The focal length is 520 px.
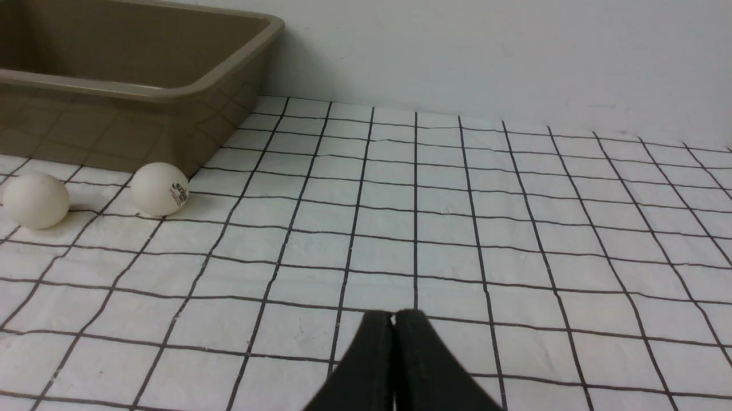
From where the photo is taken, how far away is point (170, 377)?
0.282m

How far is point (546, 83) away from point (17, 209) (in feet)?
1.607

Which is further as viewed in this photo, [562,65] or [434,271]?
[562,65]

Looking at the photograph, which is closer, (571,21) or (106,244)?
(106,244)

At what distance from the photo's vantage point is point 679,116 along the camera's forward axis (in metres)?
0.556

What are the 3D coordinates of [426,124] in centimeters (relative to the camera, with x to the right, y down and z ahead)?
(5.4, -9.9, 56.5)

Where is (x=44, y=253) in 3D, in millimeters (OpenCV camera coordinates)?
(-228, 26, 357)

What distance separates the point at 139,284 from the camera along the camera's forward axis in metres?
0.338

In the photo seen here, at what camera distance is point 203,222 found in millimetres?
397

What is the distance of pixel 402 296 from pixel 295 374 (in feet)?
0.295

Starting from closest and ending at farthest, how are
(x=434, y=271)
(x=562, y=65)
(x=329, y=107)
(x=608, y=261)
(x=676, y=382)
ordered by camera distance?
(x=676, y=382) < (x=434, y=271) < (x=608, y=261) < (x=562, y=65) < (x=329, y=107)

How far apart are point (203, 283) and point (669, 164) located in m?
0.458

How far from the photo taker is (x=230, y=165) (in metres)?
0.467

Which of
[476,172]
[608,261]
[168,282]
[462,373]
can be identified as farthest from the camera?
[476,172]

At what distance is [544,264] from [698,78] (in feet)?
1.012

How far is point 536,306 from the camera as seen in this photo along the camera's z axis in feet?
1.134

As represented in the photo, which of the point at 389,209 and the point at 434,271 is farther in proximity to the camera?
the point at 389,209

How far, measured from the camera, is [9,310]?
1.028ft

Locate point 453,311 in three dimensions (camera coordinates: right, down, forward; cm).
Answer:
(4.9, 6.3, 33.6)

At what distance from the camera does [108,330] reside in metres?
0.305

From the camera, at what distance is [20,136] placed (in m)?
0.436

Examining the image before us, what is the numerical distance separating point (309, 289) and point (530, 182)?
24.2 cm

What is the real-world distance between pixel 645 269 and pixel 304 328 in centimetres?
25.5
